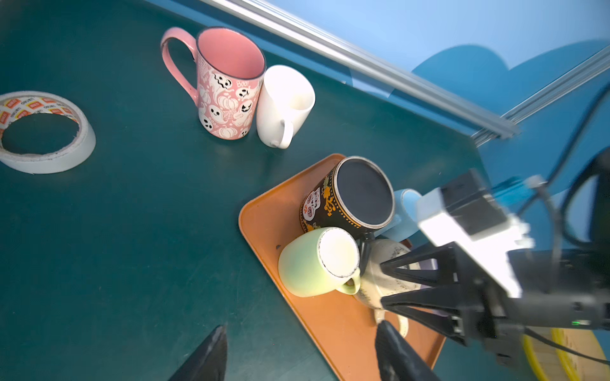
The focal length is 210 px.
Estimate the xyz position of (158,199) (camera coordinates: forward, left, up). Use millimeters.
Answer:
(290, 193, 13)

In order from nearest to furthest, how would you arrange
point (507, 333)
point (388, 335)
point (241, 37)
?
point (388, 335) → point (507, 333) → point (241, 37)

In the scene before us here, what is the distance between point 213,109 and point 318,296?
301 mm

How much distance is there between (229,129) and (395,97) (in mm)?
505

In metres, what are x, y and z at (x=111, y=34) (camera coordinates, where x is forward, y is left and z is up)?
(0.348, 0.306, 0.268)

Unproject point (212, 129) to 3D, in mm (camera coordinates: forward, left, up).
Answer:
(338, 139, 118)

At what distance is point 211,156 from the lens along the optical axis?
342 mm

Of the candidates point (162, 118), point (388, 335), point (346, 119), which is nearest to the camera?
point (388, 335)

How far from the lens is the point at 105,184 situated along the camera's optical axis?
27.2 centimetres

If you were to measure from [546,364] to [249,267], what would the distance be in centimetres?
63.1

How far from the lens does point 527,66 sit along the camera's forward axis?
552 mm

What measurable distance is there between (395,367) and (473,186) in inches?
4.94

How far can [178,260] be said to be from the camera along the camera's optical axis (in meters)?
0.274

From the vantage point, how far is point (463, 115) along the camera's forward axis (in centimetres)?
63.0

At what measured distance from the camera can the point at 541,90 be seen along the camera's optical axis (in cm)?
61.3

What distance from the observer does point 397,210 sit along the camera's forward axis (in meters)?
0.328

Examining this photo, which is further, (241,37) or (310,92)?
(310,92)

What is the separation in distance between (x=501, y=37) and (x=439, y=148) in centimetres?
25.5

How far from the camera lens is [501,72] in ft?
1.850

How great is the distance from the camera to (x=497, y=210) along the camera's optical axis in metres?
0.135

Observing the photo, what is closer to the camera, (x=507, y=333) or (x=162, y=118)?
(x=507, y=333)

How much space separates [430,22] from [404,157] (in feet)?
0.874

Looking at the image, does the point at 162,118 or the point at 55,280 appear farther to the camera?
the point at 162,118
